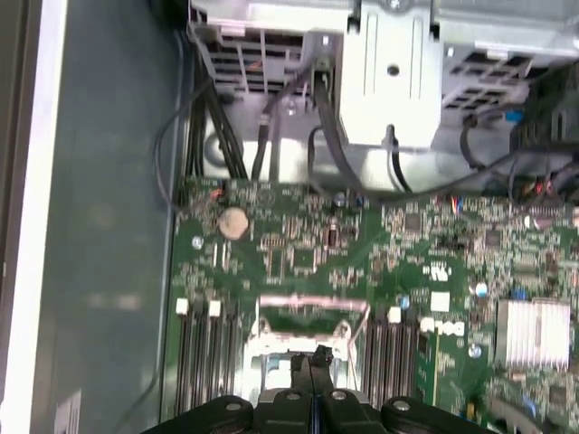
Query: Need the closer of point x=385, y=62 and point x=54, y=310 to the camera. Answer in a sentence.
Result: The closer one is point x=54, y=310.
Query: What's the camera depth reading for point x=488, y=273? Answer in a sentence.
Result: The depth is 9.9 in.
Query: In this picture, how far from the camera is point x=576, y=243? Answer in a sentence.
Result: The depth is 10.0 in.
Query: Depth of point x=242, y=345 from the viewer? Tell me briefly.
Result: Estimated at 9.5 in.
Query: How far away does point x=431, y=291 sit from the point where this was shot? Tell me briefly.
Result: Close to 9.8 in.
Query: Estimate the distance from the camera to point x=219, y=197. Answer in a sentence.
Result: It's 9.6 in away.
